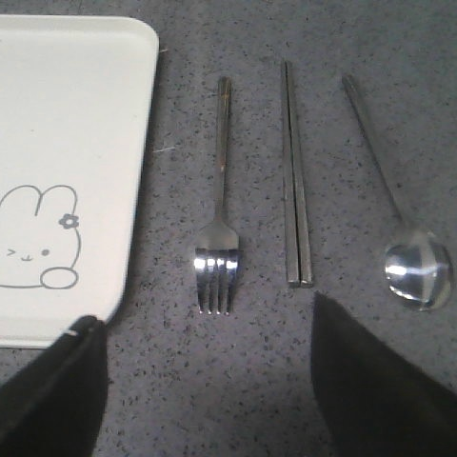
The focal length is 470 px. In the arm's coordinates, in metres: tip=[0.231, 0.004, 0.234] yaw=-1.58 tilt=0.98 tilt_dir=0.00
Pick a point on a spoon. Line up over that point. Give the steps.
Spoon: at (418, 270)
Spot straight below the gripper: (220, 443)
Offset right in the image ≈ 0.112 m
Offset up in the image ≈ 0.086 m
Image right, in the arm's axes = (cos(yaw), sin(yaw)) = (cos(-1.58), sin(-1.58)) = (-0.009, -1.000)
Image up, in the arm's axes = (-sin(yaw), cos(yaw)) = (1.000, -0.009)
Move = offset right × image right + offset up × image up = 0.112 × (-0.009, -1.000) + 0.086 × (1.000, -0.009) = (0.085, -0.113) m
Target = tip + move = (0.231, 0.004) + (0.085, -0.113) = (0.316, -0.109) m
Length of the move = √(0.085² + (-0.113)²) = 0.141 m
Lined up already (within 0.02 m)? 0.141 ≥ 0.02, so no
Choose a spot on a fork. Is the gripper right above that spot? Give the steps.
Fork: at (217, 249)
Spot straight below the gripper: (220, 443)
Offset right in the image ≈ 0.001 m
Offset up in the image ≈ 0.100 m
Image right, in the arm's axes = (cos(yaw), sin(yaw)) = (cos(-1.58), sin(-1.58)) = (-0.009, -1.000)
Image up, in the arm's axes = (-sin(yaw), cos(yaw)) = (1.000, -0.009)
Move = offset right × image right + offset up × image up = 0.001 × (-0.009, -1.000) + 0.100 × (1.000, -0.009) = (0.100, -0.002) m
Target = tip + move = (0.231, 0.004) + (0.100, -0.002) = (0.331, 0.002) m
Length of the move = √(0.100² + (-0.002)²) = 0.100 m
Lined up (within 0.02 m)? 0.100 ≥ 0.02, so no
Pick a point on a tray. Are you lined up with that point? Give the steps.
Tray: at (25, 109)
Spot straight below the gripper: (220, 443)
Offset right in the image ≈ -0.132 m
Offset up in the image ≈ 0.217 m
Image right, in the arm's axes = (cos(yaw), sin(yaw)) = (cos(-1.58), sin(-1.58)) = (-0.009, -1.000)
Image up, in the arm's axes = (-sin(yaw), cos(yaw)) = (1.000, -0.009)
Move = offset right × image right + offset up × image up = -0.132 × (-0.009, -1.000) + 0.217 × (1.000, -0.009) = (0.218, 0.130) m
Target = tip + move = (0.231, 0.004) + (0.218, 0.130) = (0.449, 0.134) m
Length of the move = √(0.218² + 0.130²) = 0.254 m
Lined up (within 0.02 m)? 0.254 ≥ 0.02, so no
